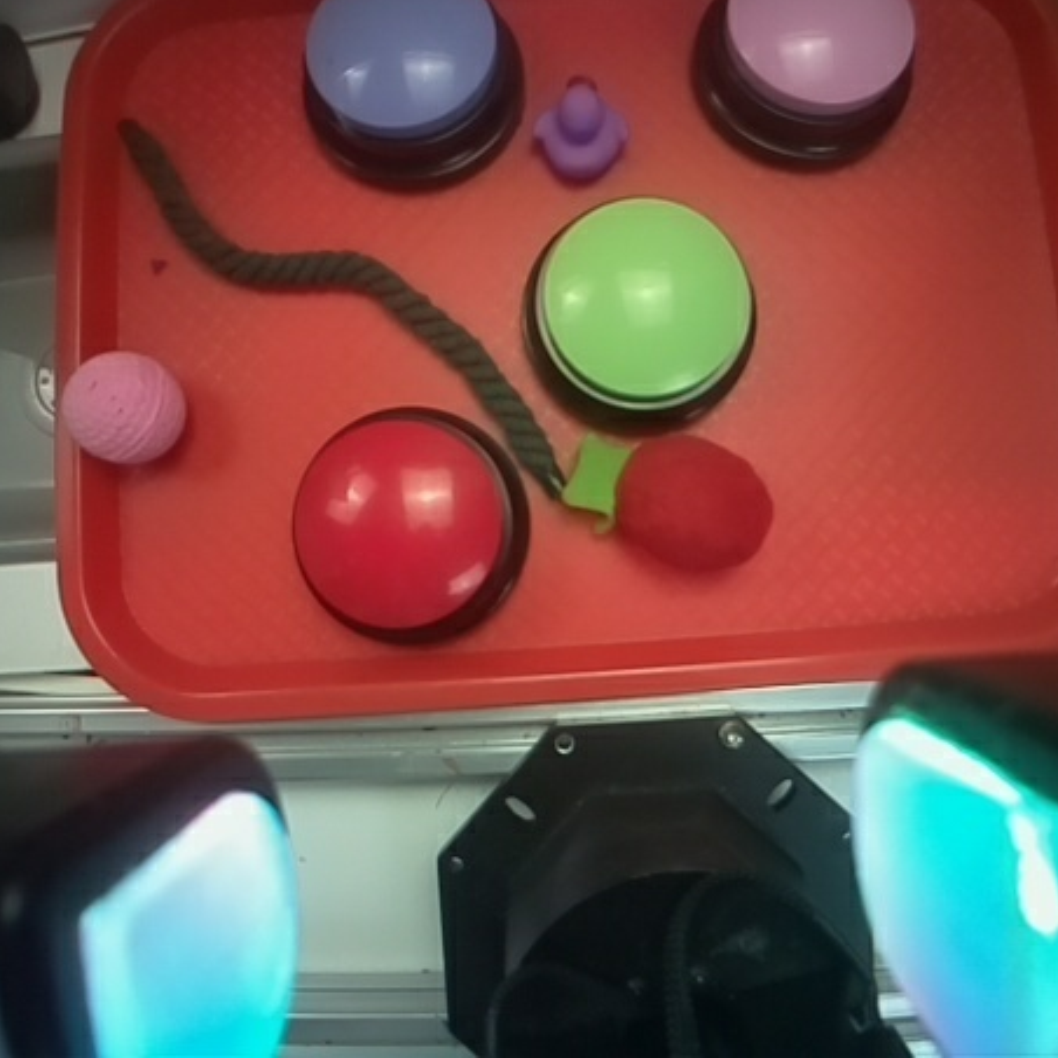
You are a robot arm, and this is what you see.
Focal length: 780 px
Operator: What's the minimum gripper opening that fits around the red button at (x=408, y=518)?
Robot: Best guess: 79 mm.
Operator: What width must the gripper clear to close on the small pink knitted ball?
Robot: Roughly 42 mm.
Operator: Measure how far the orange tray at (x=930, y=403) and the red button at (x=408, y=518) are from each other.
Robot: ~201 mm
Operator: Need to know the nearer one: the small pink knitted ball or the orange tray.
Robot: It looks like the small pink knitted ball is nearer.
